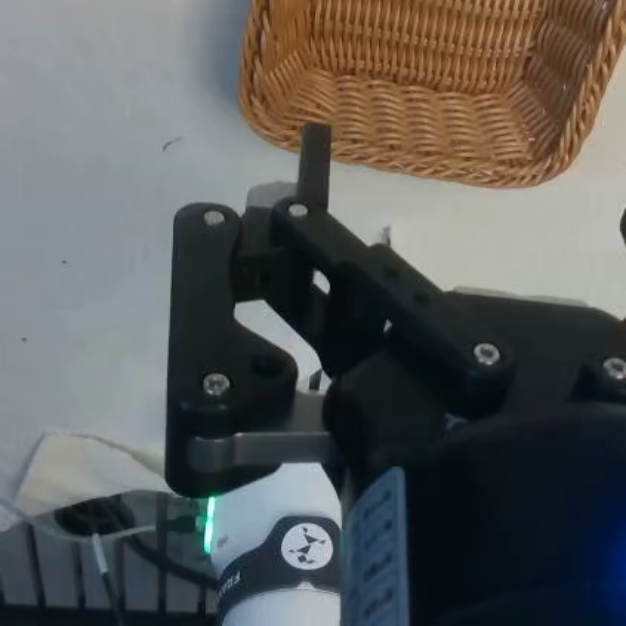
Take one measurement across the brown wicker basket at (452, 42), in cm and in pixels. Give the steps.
Real size ≈ 19.3 cm
Opposite edges: (244, 51), (619, 51)
Size in pixels = 619 − 244 = 375 px
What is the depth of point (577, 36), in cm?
48.6
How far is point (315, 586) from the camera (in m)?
0.629
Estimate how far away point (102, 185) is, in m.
0.592
